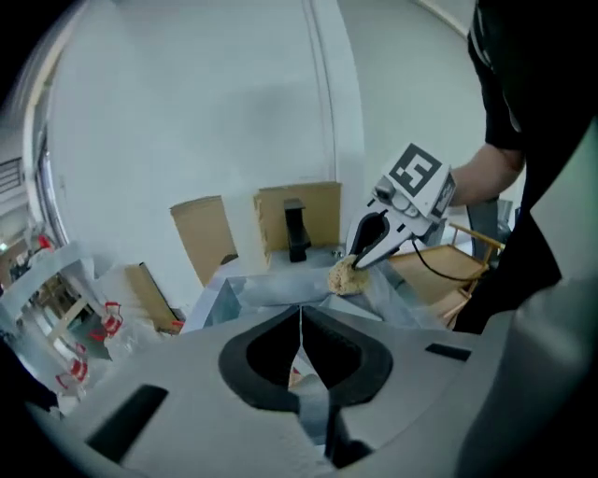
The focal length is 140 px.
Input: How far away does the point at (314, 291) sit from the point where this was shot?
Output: Somewhere near 40.5 centimeters.
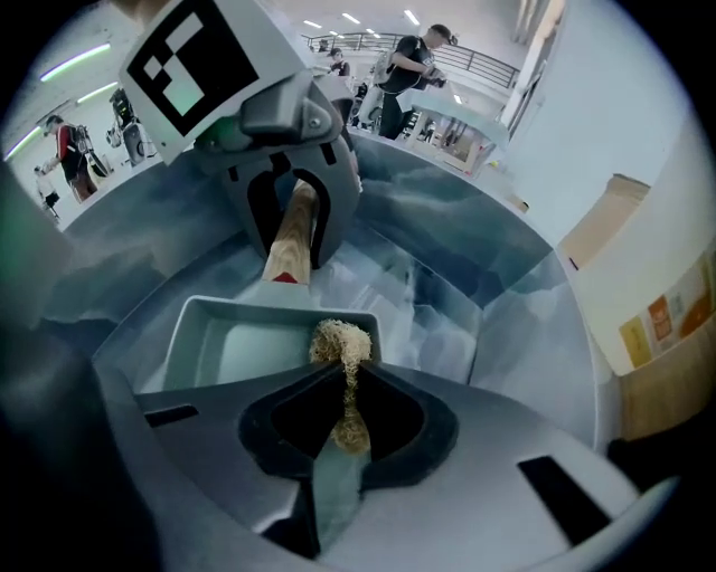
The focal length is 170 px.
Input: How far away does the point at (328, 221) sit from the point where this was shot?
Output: Somewhere near 12.3 centimeters.
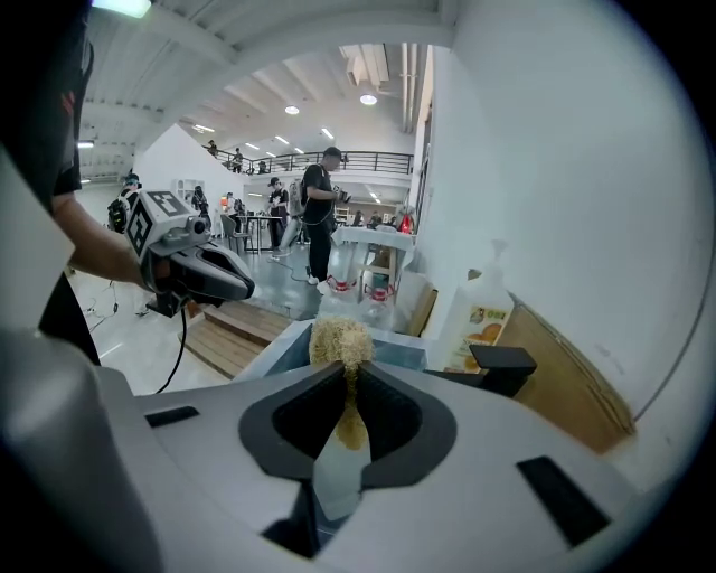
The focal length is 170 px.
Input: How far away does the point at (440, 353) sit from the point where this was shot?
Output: Somewhere near 31.6 centimeters.
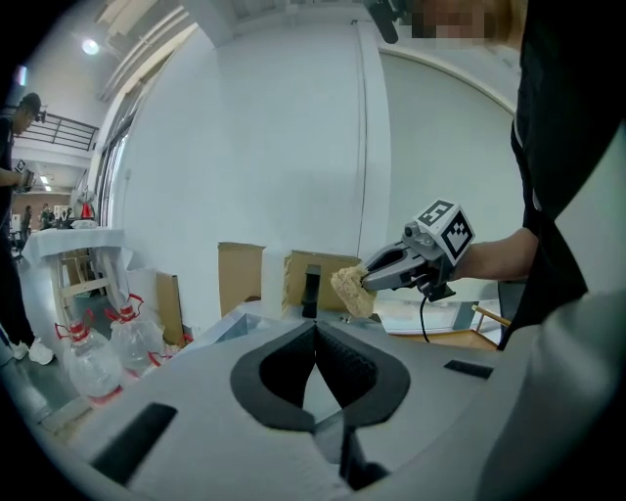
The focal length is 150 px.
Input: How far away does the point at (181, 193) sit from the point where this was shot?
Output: Somewhere near 62.7 centimeters.
